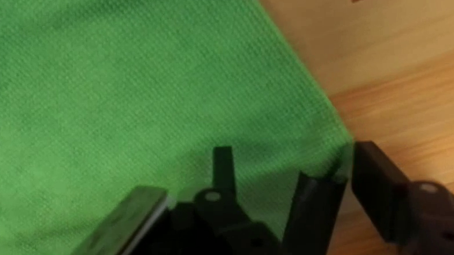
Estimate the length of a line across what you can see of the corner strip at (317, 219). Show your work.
True size ≈ 2.0 cm
Edge pixels: (289, 211), (335, 224)
Apparent size = √((335 - 289)² + (224 - 211)²) = 48 px
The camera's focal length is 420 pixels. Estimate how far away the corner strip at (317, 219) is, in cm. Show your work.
Distance from the camera = focal length · true size / apparent size = 420 · 2.0 / 48 = 17.5 cm
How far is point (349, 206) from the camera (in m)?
0.191
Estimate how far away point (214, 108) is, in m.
0.170
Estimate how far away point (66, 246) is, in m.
0.200
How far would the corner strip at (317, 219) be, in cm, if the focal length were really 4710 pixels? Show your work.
Distance from the camera = focal length · true size / apparent size = 4710 · 2.0 / 48 = 196.2 cm
